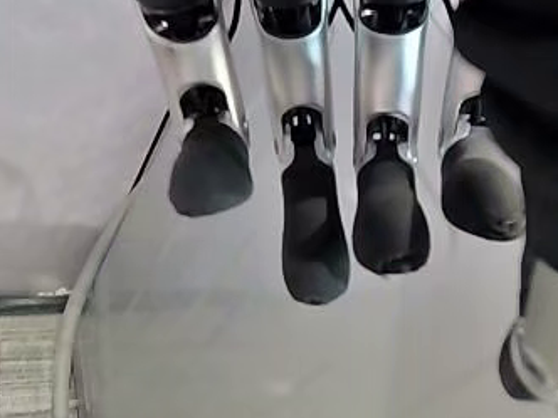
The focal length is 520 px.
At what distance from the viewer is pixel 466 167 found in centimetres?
11.6

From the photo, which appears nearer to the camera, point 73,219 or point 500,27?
point 500,27

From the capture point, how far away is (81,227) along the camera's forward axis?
749mm

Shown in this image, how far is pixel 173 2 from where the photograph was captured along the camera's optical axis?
0.106 meters

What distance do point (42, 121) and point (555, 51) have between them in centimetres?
62.4

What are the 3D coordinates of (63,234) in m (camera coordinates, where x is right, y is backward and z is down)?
(-0.284, -0.748, 0.034)

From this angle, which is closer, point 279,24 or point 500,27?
point 500,27

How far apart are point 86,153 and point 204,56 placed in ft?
1.869

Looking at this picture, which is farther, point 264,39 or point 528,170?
point 264,39

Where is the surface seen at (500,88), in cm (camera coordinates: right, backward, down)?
(3.1, -6.9, -1.7)

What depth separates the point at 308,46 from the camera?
0.449 feet

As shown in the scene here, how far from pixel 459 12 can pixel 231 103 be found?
7.3cm

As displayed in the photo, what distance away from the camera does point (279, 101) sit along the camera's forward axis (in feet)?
0.488

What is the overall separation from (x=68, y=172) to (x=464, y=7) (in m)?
0.660

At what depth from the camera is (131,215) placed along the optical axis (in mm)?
738

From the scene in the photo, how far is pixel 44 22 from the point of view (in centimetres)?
52.8

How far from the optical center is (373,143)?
0.145 meters
